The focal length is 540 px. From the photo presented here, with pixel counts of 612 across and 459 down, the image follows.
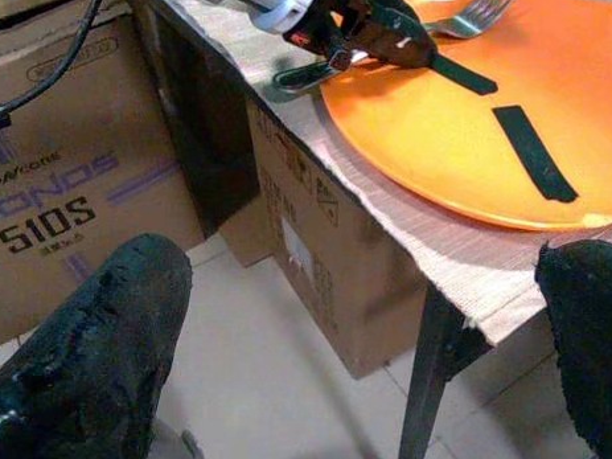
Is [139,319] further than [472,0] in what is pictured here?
No

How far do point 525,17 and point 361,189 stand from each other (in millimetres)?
192

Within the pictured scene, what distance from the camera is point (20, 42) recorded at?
692 millimetres

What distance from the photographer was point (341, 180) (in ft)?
0.946

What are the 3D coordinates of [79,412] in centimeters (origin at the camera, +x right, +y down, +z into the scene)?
(-2.6, 2.1, 6.3)

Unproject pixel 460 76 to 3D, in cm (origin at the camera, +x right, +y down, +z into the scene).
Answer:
(9.7, -9.6, 32.9)

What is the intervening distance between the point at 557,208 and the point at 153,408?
228mm

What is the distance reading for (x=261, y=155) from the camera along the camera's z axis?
2.541ft

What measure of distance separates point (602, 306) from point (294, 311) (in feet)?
2.907

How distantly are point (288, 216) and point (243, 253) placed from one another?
260mm

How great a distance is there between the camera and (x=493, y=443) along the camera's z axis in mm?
801

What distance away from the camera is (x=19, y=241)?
34.33 inches

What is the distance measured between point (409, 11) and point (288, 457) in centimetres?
70.3

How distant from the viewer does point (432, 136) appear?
294 millimetres

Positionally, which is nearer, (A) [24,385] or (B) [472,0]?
(A) [24,385]

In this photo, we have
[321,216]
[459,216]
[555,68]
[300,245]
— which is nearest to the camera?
[459,216]

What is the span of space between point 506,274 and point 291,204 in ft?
1.756

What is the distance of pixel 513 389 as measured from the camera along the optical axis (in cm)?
84.1

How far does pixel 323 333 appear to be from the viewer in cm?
92.4

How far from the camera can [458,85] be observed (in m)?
0.323

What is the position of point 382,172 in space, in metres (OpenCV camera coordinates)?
(0.039, -0.029, 0.272)

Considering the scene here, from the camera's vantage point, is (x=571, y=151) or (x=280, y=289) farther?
(x=280, y=289)

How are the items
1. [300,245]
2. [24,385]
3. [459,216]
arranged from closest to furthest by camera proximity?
[24,385] < [459,216] < [300,245]
